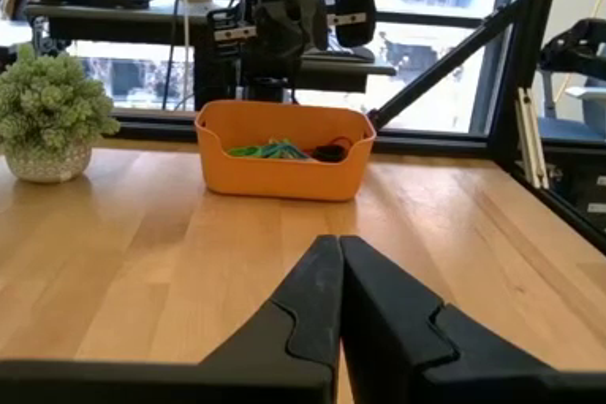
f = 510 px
will need to grip the shallow rectangular orange bin at (234, 124), how wide is it
A. 9cm
B. 13cm
C. 6cm
D. 19cm
Answer: D
